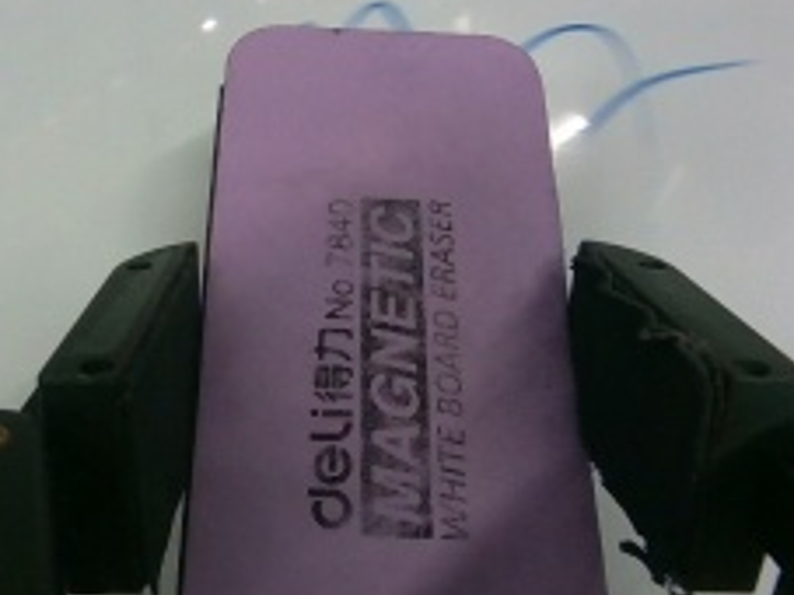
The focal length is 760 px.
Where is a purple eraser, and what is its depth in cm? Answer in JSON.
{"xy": [393, 565], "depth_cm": 7.9}
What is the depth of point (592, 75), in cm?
15.3
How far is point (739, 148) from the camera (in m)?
0.144
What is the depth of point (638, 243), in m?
0.138
